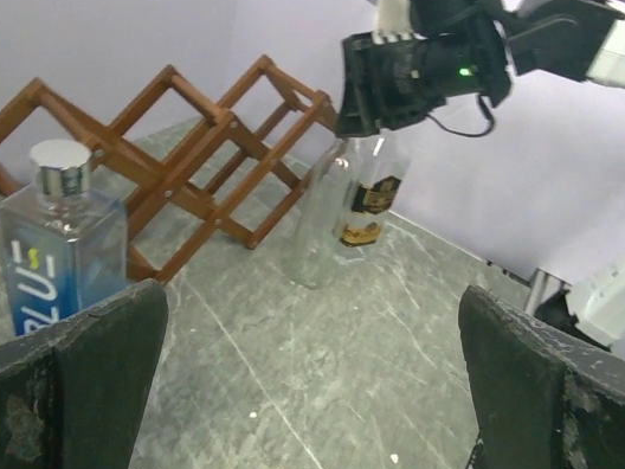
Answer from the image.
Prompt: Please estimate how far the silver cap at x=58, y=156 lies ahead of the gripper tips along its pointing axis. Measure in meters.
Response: 0.145 meters more.

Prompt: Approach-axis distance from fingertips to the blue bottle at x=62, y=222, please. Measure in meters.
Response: Roughly 0.121 meters ahead of the tips.

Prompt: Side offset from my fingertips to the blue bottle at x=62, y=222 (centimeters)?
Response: Best guess: 16.1 centimeters left.

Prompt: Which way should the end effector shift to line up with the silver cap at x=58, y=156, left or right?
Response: Easy: left.

